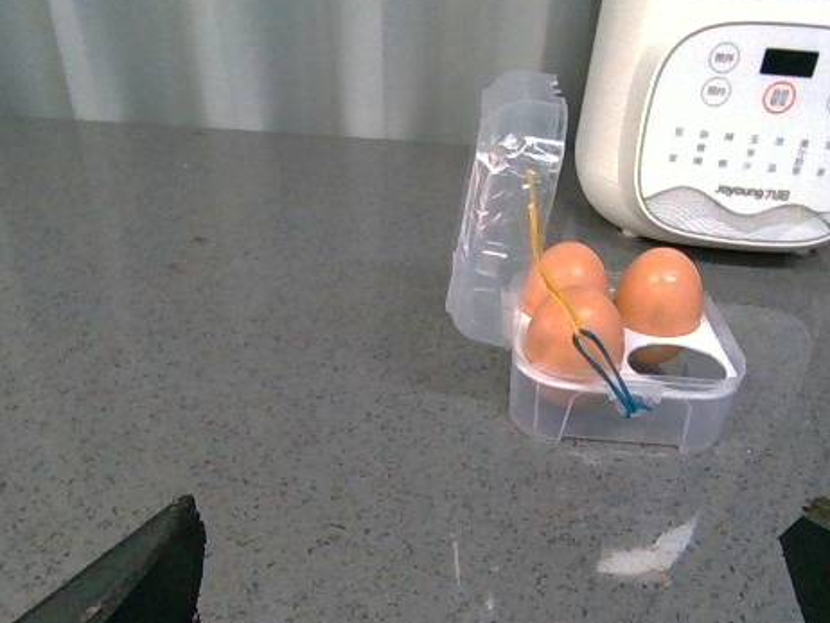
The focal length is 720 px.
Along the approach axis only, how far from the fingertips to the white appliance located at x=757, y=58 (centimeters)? 37.3 cm
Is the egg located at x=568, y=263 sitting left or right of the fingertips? right
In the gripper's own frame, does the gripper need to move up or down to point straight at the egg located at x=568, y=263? down
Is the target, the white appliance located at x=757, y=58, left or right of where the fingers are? right
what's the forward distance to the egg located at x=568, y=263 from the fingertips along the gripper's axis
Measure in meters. 0.232 m
